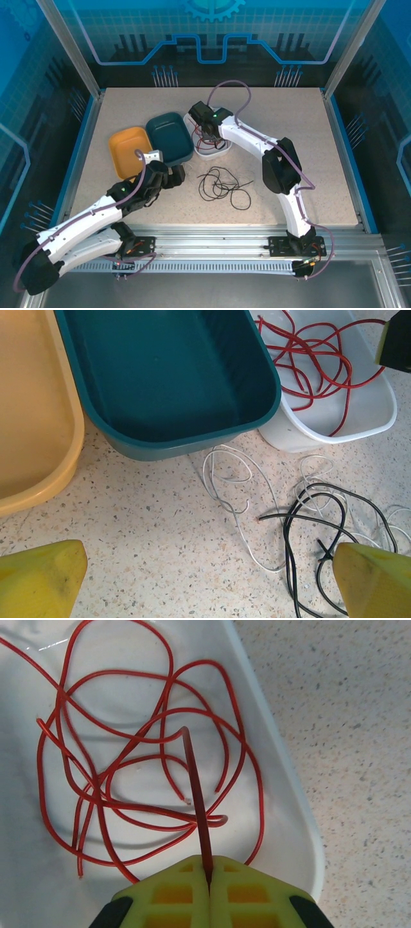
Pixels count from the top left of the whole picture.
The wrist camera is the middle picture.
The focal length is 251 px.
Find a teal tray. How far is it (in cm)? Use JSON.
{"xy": [166, 374], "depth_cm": 26.1}
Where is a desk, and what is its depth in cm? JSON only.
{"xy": [128, 522], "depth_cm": 20.9}
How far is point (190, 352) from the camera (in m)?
0.28
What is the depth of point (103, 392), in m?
0.23
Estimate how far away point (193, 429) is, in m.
0.25
